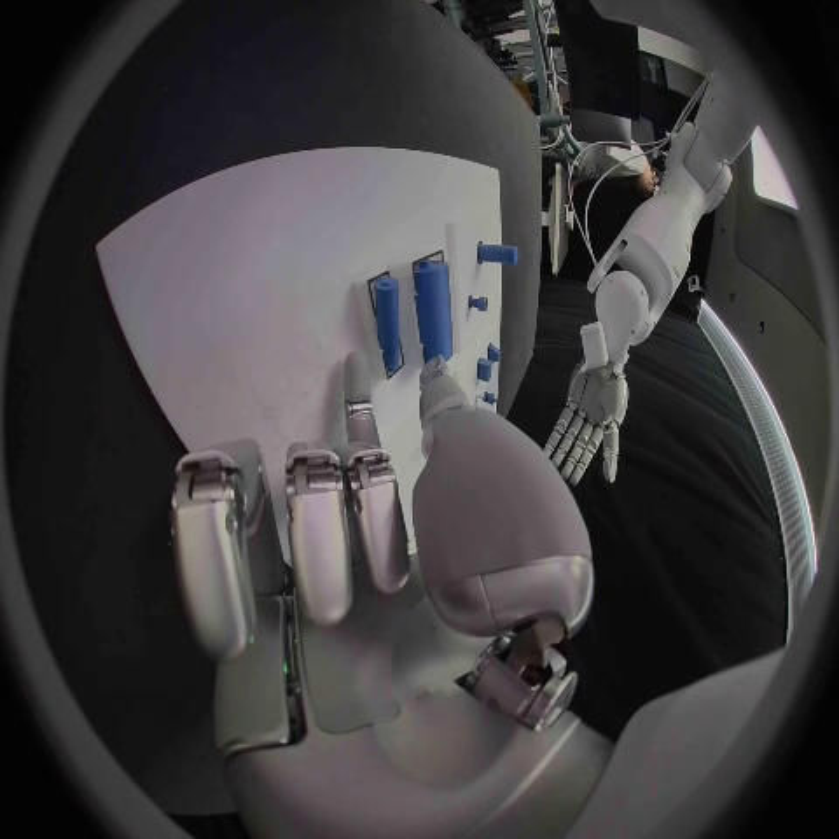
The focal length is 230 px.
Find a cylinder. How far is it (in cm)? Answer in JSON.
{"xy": [432, 289], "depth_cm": 14.9}
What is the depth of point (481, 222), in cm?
23.2
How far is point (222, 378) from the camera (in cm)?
8.4
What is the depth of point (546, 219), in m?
1.165
